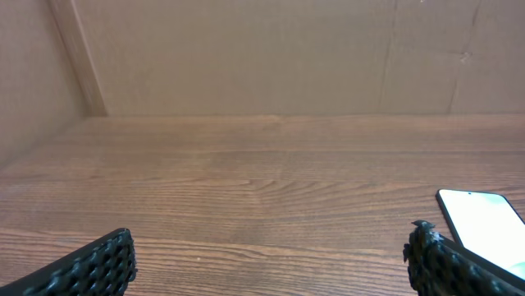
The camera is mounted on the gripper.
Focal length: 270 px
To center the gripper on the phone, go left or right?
Right.
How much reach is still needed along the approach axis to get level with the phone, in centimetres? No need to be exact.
Roughly 16 cm.
